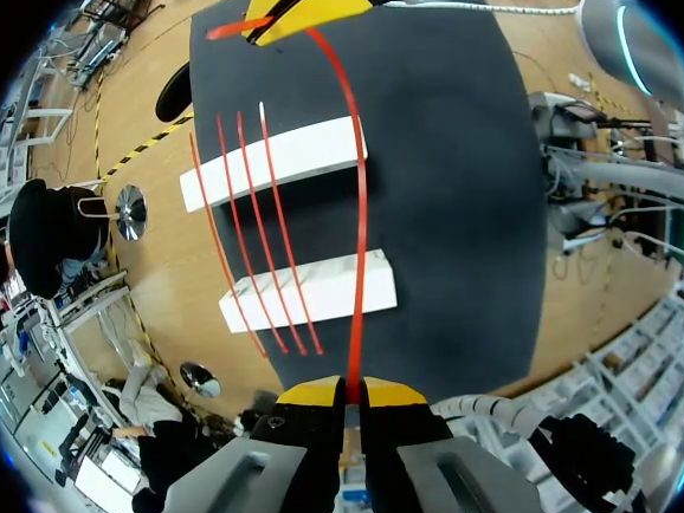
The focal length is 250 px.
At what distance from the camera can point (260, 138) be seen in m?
0.403

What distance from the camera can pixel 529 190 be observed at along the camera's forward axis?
0.408 metres

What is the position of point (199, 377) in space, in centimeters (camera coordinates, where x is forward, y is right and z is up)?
(151.8, -110.1, -89.6)

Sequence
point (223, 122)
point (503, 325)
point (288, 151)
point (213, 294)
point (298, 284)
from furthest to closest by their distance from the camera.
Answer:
point (213, 294), point (503, 325), point (223, 122), point (298, 284), point (288, 151)

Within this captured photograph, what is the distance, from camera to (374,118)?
0.391 metres

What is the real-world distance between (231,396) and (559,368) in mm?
2913

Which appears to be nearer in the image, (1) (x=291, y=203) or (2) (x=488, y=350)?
(1) (x=291, y=203)

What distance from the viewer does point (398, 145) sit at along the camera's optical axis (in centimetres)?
40.3

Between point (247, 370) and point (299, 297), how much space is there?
1.433 meters

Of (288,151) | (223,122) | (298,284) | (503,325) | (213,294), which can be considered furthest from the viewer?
(213,294)

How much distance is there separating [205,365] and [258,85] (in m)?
1.784

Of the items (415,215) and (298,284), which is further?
(415,215)

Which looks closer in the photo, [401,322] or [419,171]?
[419,171]

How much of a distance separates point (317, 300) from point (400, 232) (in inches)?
7.73

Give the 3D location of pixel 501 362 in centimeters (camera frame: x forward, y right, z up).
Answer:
(52.3, 42.0, -27.7)

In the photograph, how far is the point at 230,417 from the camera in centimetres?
167.3

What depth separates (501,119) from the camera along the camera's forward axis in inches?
14.63

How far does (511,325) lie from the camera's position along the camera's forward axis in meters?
0.493

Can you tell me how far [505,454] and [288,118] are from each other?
216.7 centimetres

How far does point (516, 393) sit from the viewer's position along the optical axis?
1582 millimetres

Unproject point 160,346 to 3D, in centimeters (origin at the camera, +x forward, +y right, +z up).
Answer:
(149.2, -144.0, -67.7)

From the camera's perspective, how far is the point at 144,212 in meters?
1.208

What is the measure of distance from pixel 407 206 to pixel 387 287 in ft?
0.539
